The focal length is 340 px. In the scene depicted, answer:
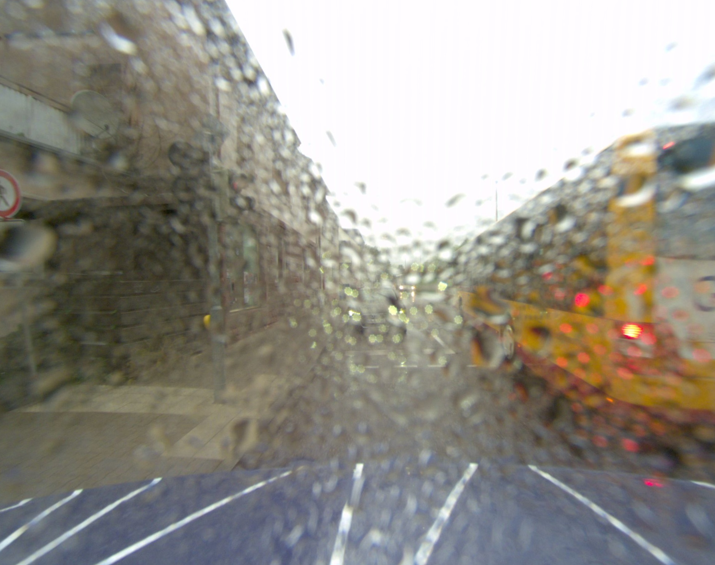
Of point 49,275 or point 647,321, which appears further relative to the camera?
point 49,275

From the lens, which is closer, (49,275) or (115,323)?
(115,323)

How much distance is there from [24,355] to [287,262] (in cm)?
879

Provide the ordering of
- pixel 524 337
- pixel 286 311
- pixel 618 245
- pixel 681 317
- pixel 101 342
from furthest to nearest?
pixel 286 311 → pixel 101 342 → pixel 524 337 → pixel 618 245 → pixel 681 317

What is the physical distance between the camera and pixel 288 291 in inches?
511

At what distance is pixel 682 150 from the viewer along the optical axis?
2.19 metres

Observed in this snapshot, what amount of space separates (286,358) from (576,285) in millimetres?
5651

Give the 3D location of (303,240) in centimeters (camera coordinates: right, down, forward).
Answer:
(-248, -190, 1570)

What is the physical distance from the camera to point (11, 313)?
5.34m

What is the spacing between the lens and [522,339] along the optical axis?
16.5ft

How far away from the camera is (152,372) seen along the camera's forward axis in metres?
5.59

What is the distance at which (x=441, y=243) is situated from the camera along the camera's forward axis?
51551 millimetres

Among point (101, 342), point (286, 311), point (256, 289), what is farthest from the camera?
point (286, 311)

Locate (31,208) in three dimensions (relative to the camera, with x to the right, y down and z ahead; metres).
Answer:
(-4.61, -1.03, 4.84)

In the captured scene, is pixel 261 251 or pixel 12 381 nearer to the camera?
pixel 12 381

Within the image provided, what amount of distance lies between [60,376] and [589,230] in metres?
7.51

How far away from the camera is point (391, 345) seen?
6.97m

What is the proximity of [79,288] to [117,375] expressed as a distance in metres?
2.24

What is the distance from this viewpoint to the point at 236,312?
8970 millimetres

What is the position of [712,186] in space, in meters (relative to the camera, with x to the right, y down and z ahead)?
(2.24, -0.60, 2.14)

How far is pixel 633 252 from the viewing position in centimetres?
244

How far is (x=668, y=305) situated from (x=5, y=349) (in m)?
7.85

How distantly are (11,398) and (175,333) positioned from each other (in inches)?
90.9
